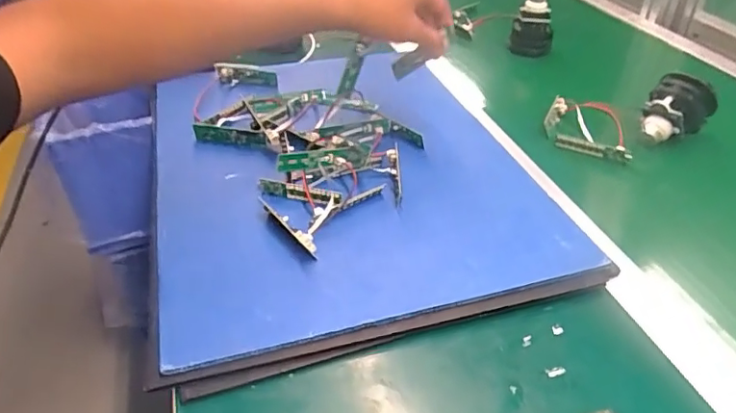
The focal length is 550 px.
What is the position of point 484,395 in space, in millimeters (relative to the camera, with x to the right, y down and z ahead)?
(81, 132, 382)

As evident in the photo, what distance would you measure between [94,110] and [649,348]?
1307mm

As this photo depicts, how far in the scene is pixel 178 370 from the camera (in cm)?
38.3

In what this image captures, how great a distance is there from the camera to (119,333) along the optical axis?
1249 mm

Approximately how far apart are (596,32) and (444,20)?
507 mm

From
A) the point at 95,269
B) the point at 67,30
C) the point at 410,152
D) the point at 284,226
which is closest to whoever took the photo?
the point at 67,30

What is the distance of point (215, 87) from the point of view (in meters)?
0.687

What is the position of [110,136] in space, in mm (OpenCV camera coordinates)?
(-456, -124, 980)

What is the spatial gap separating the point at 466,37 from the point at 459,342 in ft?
1.977

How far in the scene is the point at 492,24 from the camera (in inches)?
33.47

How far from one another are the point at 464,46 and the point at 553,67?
0.600ft

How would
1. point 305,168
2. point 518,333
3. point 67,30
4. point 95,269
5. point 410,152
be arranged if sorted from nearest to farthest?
point 67,30, point 518,333, point 305,168, point 410,152, point 95,269

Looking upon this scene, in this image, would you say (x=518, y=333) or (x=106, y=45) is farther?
(x=518, y=333)

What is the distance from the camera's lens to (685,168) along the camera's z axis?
634 mm

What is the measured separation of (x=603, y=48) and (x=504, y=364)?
2.383ft

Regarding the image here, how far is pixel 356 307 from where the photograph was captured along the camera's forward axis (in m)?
0.419

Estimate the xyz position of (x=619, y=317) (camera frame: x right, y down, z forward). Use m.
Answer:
(0.197, 0.087, 0.427)

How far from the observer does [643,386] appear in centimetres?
38.4

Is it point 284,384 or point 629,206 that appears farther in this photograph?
point 629,206

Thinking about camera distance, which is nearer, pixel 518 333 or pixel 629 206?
pixel 518 333

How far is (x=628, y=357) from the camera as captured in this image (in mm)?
403

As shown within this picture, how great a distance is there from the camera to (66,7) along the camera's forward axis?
36.6 centimetres

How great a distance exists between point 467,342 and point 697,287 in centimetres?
41.4
